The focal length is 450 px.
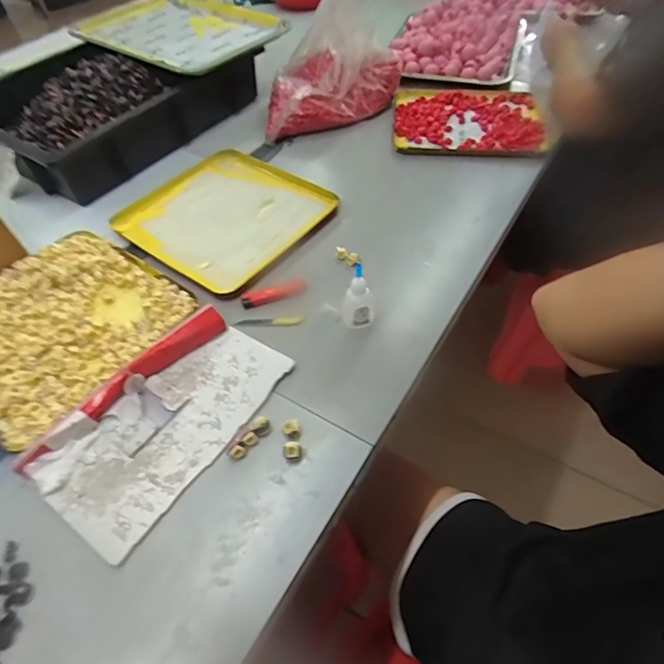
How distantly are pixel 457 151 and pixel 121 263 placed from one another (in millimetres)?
520

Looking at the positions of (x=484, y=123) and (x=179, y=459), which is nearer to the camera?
(x=179, y=459)

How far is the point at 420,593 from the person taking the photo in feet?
1.699

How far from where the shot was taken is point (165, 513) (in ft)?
1.281

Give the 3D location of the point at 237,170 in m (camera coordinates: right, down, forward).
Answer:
(-0.145, -0.249, 0.701)

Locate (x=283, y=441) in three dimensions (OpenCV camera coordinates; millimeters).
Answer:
(-46, 104, 431)

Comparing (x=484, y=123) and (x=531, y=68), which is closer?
(x=484, y=123)

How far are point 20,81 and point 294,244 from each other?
1.774 ft

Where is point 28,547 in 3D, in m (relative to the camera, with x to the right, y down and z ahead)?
(-0.252, 0.179, 0.378)

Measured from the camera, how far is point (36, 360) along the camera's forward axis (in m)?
0.486

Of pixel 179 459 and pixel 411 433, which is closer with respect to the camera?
pixel 179 459

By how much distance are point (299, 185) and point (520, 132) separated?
37.4cm

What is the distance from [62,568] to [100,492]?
6.2 centimetres

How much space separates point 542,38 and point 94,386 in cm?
100.0

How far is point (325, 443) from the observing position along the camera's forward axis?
0.432 m

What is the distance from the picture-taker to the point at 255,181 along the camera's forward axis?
2.248 ft

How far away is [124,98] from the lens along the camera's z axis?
0.705 metres

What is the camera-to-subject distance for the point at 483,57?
87.9 centimetres

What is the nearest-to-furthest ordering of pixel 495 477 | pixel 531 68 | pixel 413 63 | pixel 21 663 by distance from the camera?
1. pixel 21 663
2. pixel 413 63
3. pixel 531 68
4. pixel 495 477

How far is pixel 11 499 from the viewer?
395 millimetres

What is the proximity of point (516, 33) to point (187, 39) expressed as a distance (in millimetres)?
655

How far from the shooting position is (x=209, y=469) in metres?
0.415

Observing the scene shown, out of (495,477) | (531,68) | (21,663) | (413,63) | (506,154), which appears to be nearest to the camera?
(21,663)
